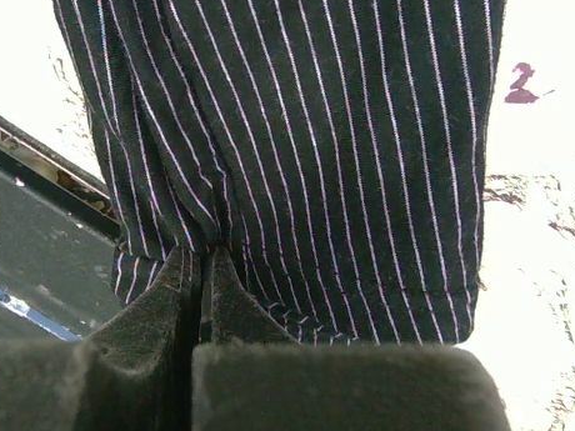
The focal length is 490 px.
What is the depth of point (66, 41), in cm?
11.6
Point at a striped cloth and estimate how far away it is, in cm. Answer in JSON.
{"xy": [286, 50], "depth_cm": 10.4}
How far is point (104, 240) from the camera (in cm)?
17.3
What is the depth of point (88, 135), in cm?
14.7
